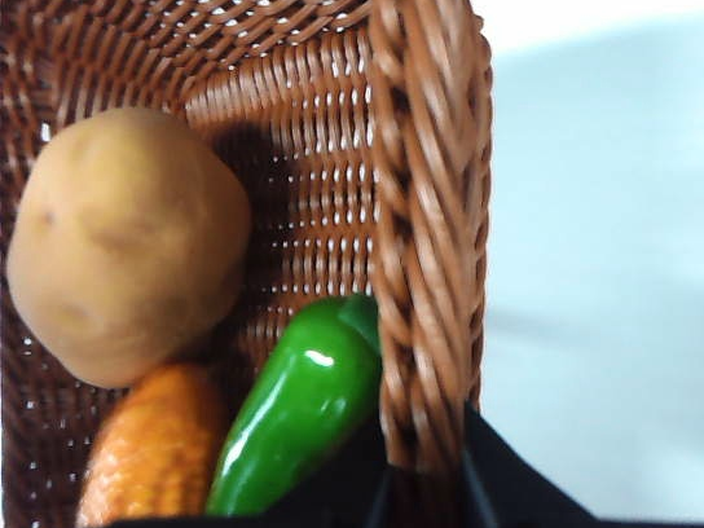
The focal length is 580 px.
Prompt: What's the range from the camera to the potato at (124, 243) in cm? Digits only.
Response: 16.9

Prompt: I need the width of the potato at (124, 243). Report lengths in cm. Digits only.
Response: 7.6

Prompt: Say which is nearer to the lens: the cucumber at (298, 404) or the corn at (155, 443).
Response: cucumber

